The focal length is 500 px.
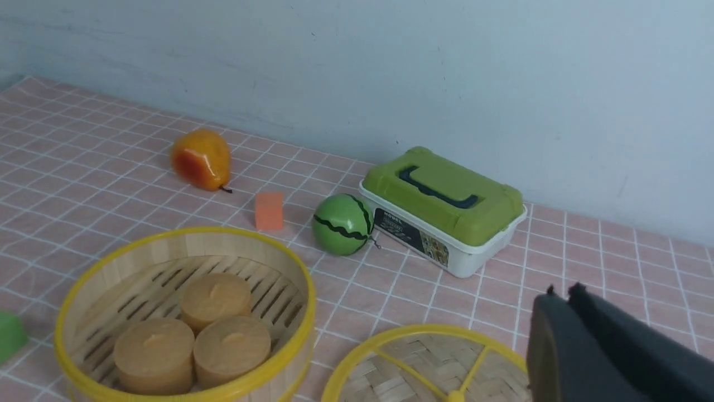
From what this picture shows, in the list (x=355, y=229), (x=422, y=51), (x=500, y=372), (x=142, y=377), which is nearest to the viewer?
(x=142, y=377)

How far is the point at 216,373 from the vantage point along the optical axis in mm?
377

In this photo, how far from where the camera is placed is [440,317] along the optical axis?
0.544m

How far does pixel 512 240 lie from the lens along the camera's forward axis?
0.664 meters

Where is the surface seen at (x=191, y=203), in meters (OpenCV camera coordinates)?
(-0.224, -0.003, 0.683)

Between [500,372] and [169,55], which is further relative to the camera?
[169,55]

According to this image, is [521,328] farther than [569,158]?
No

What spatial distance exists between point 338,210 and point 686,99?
16.99 inches

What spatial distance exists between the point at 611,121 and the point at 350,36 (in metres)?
0.359

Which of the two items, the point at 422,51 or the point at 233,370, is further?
the point at 422,51

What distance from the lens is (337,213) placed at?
0.563m

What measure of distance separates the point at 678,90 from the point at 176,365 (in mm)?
611

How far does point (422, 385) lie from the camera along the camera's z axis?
43.7 centimetres

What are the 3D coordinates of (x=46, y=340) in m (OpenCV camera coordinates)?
(-0.294, 0.127, 0.479)

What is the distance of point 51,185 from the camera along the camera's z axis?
695mm

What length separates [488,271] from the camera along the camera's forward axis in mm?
612

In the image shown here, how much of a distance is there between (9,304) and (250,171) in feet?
1.143

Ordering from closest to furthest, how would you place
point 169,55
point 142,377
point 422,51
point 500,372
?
point 142,377 → point 500,372 → point 422,51 → point 169,55

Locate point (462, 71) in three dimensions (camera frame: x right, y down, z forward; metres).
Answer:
(0.138, -0.177, 0.668)

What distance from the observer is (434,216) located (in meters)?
0.561

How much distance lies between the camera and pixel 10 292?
20.90 inches

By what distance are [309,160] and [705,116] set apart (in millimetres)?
528

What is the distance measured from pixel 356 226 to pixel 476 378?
0.672 ft
